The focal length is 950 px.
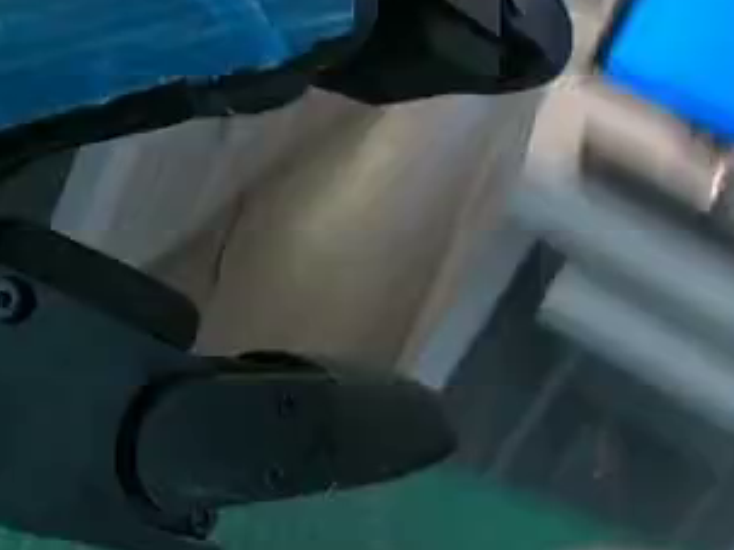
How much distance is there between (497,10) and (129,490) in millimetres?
71

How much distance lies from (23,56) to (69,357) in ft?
0.11

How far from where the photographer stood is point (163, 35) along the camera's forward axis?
6.6 centimetres

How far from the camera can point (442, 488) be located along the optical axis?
0.48 metres

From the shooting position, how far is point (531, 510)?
508 millimetres

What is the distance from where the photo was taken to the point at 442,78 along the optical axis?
119 mm

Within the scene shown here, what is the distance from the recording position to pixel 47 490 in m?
0.09

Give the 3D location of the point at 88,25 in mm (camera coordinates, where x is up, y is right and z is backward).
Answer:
(16, -18, -62)

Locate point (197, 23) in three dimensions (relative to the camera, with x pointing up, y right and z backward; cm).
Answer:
(1.8, -1.2, -6.7)

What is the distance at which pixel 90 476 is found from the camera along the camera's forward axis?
0.09 meters

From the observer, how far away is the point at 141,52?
0.212ft

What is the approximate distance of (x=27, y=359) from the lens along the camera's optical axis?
8.3cm

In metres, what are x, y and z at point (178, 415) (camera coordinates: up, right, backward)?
(-0.014, -0.019, -0.094)

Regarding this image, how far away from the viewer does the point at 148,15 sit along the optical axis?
0.212 feet
